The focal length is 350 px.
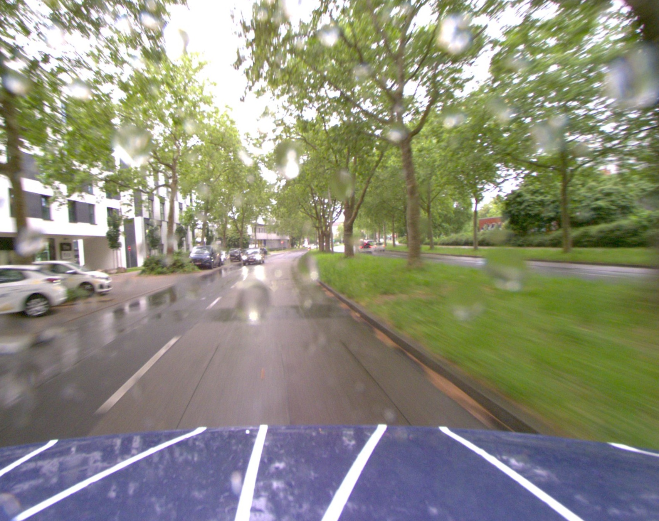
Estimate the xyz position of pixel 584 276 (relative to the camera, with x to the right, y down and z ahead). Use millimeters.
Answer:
(11563, 716, 19175)

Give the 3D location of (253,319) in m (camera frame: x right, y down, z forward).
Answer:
(-1.83, 1.38, 8.00)

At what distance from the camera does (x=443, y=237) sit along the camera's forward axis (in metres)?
76.3

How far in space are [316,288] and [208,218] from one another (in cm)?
2496

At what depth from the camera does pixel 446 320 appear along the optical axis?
713 cm

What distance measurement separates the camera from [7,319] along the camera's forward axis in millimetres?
7701

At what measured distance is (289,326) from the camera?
8.31 m

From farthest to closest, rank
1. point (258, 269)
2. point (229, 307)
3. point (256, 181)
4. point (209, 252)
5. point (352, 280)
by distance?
1. point (256, 181)
2. point (209, 252)
3. point (258, 269)
4. point (352, 280)
5. point (229, 307)

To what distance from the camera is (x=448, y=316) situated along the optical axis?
7.15 metres

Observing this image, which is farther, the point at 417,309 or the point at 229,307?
the point at 229,307

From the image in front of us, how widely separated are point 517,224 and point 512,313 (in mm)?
40754

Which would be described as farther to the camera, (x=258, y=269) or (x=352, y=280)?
(x=258, y=269)

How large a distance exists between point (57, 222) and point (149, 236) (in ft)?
42.2

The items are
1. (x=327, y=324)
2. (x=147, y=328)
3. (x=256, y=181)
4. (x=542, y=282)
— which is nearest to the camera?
(x=147, y=328)

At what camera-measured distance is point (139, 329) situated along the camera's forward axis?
7370 mm

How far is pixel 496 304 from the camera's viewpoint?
8.15 m

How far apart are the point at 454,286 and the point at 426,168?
26.2 metres

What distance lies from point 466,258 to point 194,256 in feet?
77.8

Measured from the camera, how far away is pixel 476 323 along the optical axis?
21.4ft

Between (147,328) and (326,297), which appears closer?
(147,328)

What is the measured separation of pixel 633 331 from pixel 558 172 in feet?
72.6

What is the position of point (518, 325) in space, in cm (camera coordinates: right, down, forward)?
(275, 98, 601)

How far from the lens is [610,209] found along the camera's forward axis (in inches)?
1338
